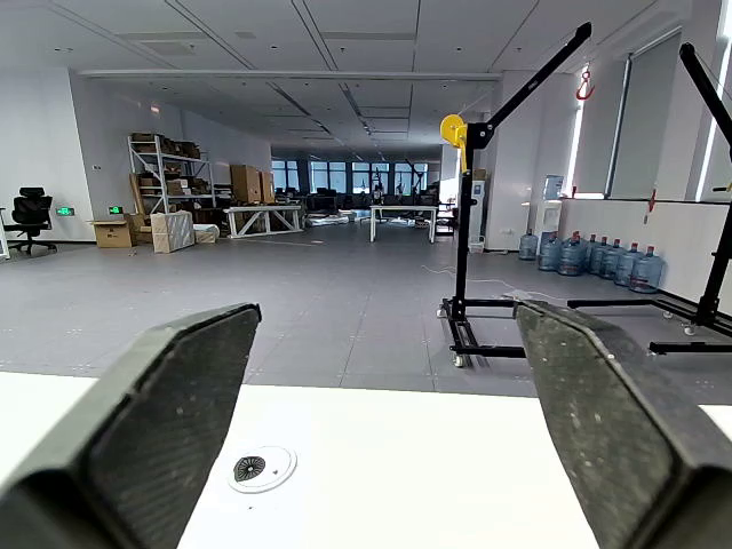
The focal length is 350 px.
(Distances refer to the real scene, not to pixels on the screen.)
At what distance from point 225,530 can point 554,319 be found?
0.294 meters

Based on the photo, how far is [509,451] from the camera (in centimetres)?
34.2

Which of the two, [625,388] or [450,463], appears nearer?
[625,388]

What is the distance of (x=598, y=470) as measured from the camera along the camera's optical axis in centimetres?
6.4

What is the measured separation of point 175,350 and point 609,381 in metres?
0.079

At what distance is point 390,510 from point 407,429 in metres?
0.100

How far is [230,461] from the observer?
0.325 m

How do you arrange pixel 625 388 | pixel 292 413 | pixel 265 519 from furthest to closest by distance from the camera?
pixel 292 413 → pixel 265 519 → pixel 625 388

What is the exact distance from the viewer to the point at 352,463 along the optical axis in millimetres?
324

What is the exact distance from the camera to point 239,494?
29.1cm

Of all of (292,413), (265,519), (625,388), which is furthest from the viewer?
(292,413)

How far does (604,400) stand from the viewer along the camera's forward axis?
6.3 cm

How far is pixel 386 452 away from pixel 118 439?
321mm

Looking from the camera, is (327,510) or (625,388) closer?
(625,388)

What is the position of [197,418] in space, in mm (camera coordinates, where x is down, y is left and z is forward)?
(25, 37, 70)

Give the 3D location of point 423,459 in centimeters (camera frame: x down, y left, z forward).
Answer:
(15.9, -4.3, 33.1)

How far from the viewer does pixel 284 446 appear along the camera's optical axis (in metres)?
0.344

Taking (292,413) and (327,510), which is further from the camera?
(292,413)

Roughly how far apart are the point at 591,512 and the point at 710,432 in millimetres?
28

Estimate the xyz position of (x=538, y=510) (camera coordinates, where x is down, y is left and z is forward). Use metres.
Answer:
(0.175, -0.127, 0.278)

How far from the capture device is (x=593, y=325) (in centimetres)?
7.1

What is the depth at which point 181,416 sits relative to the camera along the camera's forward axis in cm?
6.5
